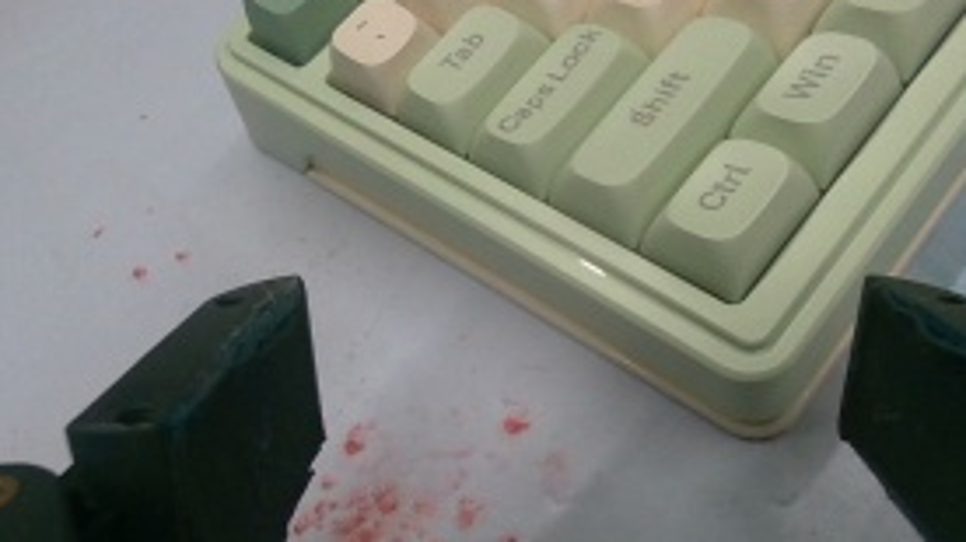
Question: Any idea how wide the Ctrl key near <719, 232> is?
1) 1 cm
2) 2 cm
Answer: 2

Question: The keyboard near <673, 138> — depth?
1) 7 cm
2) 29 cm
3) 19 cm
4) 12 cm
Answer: 4

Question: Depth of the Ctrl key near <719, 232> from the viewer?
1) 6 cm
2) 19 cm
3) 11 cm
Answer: 3

